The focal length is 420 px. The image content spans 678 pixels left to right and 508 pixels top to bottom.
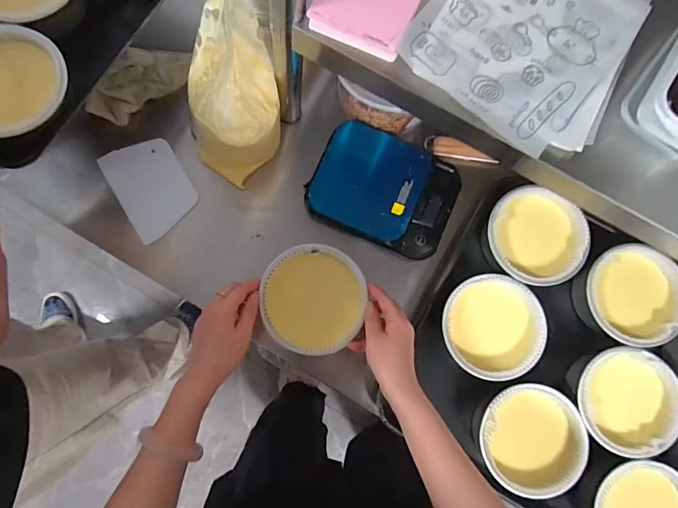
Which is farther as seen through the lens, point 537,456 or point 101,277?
point 101,277

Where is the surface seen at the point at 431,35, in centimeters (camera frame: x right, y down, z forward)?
(9.0, -21.7, 42.4)

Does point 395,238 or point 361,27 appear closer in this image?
point 361,27

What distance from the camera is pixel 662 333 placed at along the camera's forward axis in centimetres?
59.6

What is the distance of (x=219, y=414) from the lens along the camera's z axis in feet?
4.380

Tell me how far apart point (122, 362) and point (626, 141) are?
2.821ft

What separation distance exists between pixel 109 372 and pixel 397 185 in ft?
1.953

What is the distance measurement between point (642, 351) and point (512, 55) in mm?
420

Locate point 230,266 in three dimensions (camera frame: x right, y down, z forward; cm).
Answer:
(-19.3, 2.3, 71.5)

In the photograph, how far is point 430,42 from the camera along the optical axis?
422 mm

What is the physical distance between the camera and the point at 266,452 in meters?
0.630

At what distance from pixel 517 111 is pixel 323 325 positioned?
0.308 metres

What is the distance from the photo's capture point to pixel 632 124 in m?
0.437

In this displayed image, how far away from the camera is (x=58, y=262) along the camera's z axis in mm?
1296

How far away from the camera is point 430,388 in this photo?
24.47 inches

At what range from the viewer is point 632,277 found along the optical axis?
2.016 feet

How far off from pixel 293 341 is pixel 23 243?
1260 mm

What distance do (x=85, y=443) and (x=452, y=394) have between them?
573 millimetres

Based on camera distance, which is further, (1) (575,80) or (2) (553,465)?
(2) (553,465)

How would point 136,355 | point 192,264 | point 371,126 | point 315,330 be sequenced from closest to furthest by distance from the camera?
point 315,330 → point 371,126 → point 192,264 → point 136,355

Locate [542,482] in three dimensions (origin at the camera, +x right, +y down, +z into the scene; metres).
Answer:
(0.270, 0.307, 0.591)

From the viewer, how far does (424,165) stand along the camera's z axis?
61.4 centimetres

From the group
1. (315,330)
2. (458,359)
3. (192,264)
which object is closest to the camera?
(315,330)
